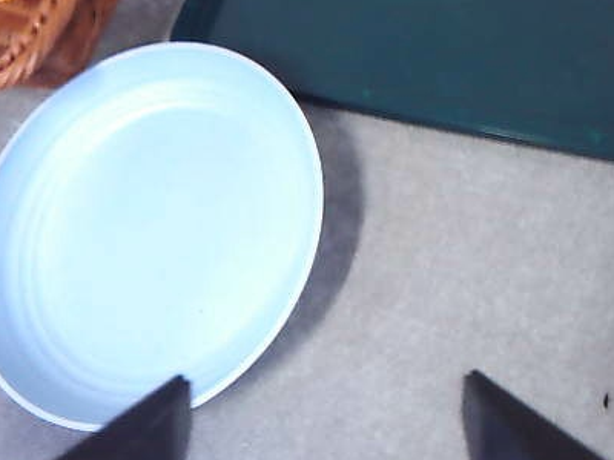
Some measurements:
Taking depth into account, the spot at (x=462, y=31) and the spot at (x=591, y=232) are 4.6 inches apart.
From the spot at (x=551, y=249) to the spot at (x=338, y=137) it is 4.6 inches.
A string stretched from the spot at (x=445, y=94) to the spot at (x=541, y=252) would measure 3.5 inches.
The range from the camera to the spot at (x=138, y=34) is 16.2 inches.
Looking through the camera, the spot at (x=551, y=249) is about 11.3 inches away.
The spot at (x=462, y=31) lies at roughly 13.1 inches from the camera.
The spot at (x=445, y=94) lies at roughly 12.8 inches from the camera.
